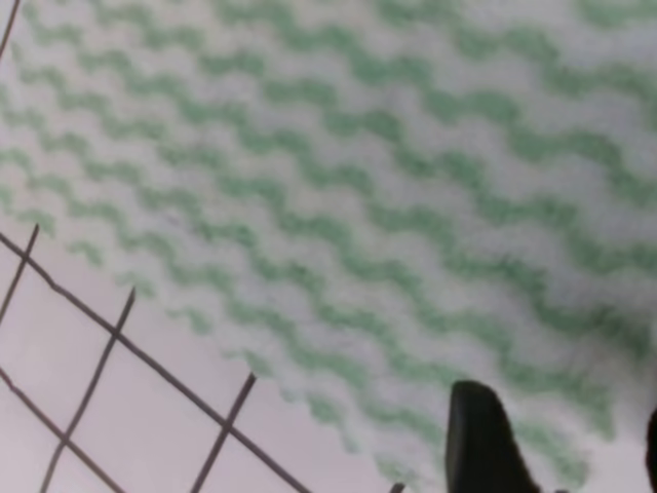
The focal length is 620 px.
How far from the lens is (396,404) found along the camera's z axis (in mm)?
153

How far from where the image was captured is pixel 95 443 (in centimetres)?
19.8

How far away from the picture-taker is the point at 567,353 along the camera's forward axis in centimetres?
13.6

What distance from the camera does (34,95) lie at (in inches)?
8.16

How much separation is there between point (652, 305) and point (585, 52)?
0.056 m

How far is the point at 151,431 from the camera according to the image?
188mm

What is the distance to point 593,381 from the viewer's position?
0.440 feet

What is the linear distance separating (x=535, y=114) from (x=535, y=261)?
33 millimetres

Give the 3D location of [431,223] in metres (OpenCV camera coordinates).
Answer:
(0.027, -0.010, 0.149)

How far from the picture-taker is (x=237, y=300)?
0.173 meters

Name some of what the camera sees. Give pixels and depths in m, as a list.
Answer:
- towel (359, 185): 0.158 m

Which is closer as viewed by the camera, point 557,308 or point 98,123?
point 557,308

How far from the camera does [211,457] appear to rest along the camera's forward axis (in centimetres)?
17.8

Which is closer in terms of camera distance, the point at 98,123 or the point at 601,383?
the point at 601,383

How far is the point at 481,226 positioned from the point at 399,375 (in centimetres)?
4.1

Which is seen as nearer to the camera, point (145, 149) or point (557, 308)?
point (557, 308)

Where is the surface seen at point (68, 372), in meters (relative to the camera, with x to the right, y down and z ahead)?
(-0.080, 0.035, 0.203)
